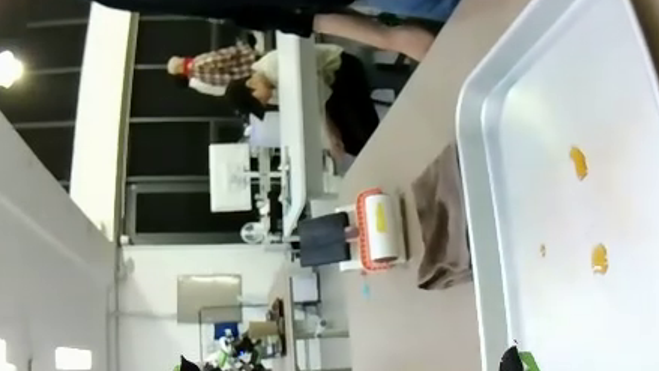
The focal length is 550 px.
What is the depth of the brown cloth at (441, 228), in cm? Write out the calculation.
True size: about 17.3 cm
Edges: (437, 156), (445, 288)
Apparent size = sqrt((445 - 437)^2 + (288 - 156)^2) = 132 px
Distance = focal length * true size / apparent size = 550 * 17.3 / 132 = 72.1 cm
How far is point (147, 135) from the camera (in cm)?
568.6
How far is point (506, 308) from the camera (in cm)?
53.3
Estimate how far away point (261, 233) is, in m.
5.22
